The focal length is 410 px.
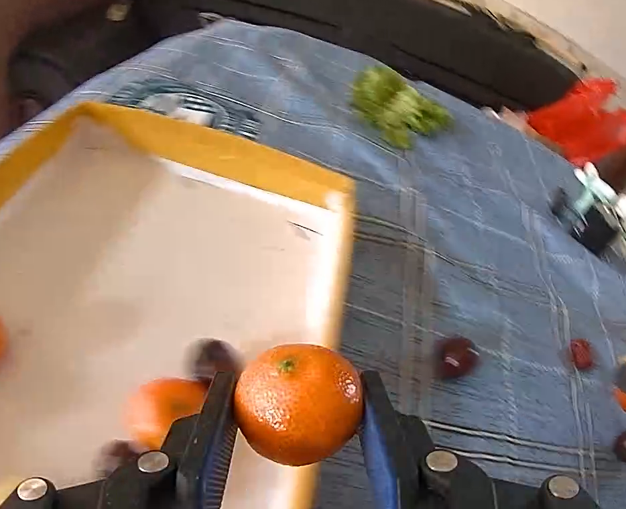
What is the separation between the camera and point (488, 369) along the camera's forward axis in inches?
10.23

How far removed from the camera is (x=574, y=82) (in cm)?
129.2

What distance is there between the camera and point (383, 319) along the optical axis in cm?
26.5

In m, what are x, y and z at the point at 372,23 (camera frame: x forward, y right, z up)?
(1.288, 0.215, 0.820)

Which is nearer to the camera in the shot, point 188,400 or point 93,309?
point 188,400

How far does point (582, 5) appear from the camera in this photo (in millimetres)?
1220

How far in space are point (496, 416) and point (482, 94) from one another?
1.409 meters

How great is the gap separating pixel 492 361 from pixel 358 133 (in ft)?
0.908

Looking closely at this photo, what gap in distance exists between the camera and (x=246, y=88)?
442 millimetres

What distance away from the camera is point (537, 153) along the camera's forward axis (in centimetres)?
59.8

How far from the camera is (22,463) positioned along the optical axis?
13.2cm

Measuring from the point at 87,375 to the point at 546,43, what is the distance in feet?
6.143

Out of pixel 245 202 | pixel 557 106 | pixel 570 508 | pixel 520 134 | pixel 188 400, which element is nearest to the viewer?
pixel 570 508

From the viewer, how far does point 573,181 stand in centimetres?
58.1

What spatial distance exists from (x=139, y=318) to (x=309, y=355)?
5.54 inches

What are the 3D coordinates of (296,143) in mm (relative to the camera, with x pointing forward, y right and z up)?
(382, -15, 105)

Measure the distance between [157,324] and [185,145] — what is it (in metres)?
0.148

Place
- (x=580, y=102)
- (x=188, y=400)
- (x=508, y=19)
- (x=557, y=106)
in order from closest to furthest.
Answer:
(x=188, y=400) < (x=580, y=102) < (x=557, y=106) < (x=508, y=19)

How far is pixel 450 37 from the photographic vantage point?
1284 mm

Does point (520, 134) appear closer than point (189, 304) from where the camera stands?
No

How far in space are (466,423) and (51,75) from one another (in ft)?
4.264

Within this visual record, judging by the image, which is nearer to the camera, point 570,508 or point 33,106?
point 570,508

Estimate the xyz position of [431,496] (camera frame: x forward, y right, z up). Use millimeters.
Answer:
(66, 23, -45)
